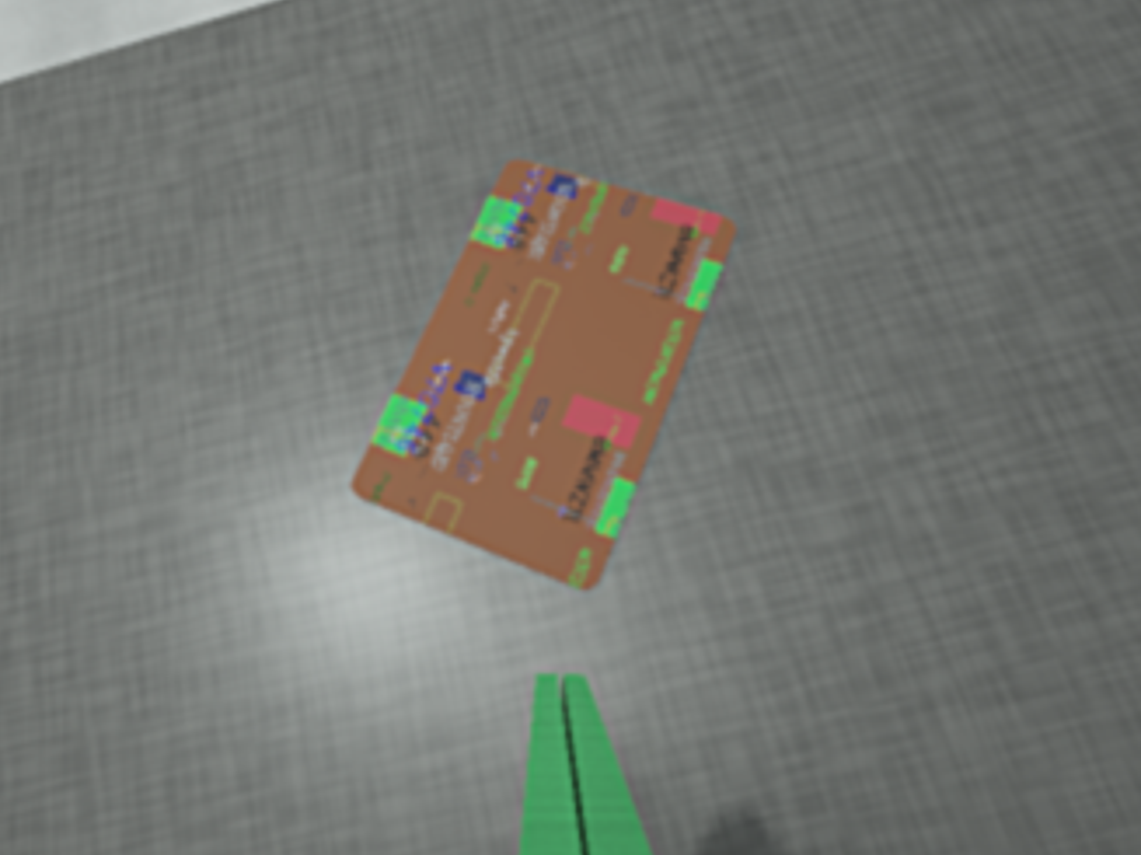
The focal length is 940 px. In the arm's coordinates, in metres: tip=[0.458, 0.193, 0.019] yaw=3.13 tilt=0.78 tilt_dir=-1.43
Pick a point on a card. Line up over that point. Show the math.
Card: pixel (546, 371)
Spot straight below the gripper: (579, 733)
Gap right in the picture ≈ -0.003 m
Gap up in the picture ≈ 0.071 m
Picture right, in the arm's axes = (cos(yaw), sin(yaw)) = (cos(3.13), sin(3.13)) = (-1.000, 0.012)
Picture up, in the arm's axes = (-sin(yaw), cos(yaw)) = (-0.012, -1.000)
Move = gap right × picture right + gap up × picture up = -0.003 × (-1.000, 0.012) + 0.071 × (-0.012, -1.000) = (0.002, -0.071) m
Goal = tip + move = (0.458, 0.193) + (0.002, -0.071) = (0.460, 0.122) m
Distance to move = √(0.002² + (-0.071)²) = 0.071 m
Lined up before moving (within 0.02 m)? 0.071 ≥ 0.02, so no
